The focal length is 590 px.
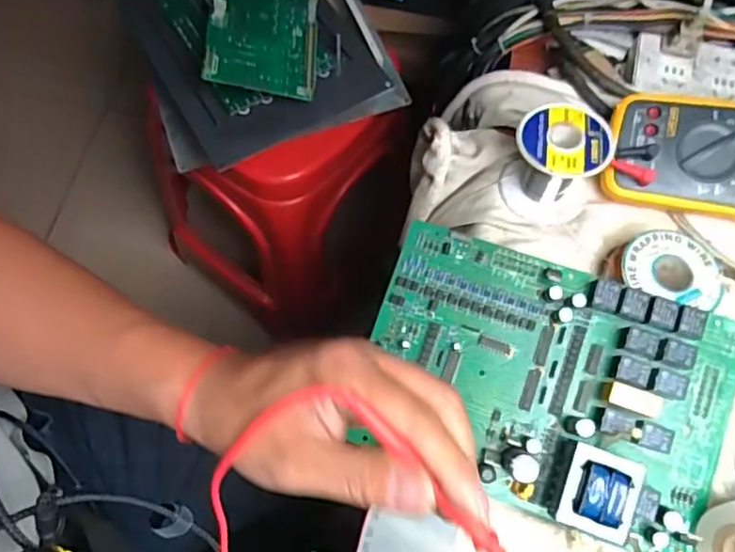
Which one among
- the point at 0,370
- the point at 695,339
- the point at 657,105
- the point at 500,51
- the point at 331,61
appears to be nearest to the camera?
the point at 0,370

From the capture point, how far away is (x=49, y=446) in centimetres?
44.2

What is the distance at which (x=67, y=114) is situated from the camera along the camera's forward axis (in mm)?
1272

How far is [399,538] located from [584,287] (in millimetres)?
200

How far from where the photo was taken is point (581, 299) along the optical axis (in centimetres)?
39.0

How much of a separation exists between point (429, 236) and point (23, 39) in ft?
3.992

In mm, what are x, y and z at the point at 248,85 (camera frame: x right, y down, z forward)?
(-124, -199, 607)

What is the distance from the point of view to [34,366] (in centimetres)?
31.7

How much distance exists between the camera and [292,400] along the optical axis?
251 millimetres

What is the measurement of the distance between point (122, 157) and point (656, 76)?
1.042 meters

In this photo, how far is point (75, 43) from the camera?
127.1 centimetres

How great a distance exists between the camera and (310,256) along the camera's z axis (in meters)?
0.880

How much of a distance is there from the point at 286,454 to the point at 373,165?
591 millimetres

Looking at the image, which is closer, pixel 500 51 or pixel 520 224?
pixel 520 224

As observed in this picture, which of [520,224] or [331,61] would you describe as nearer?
[520,224]

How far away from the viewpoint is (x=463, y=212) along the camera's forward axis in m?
0.497

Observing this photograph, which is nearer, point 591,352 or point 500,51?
point 591,352

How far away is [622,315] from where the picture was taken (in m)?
0.393

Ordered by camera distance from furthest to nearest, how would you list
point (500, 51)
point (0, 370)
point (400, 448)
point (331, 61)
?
point (331, 61) → point (500, 51) → point (0, 370) → point (400, 448)

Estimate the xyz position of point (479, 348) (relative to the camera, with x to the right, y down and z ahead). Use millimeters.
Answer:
(75, 48, 404)

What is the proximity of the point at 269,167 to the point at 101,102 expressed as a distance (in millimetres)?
756

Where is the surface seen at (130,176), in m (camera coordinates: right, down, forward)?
(-0.499, -0.210, 1.211)

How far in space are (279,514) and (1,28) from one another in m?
1.208
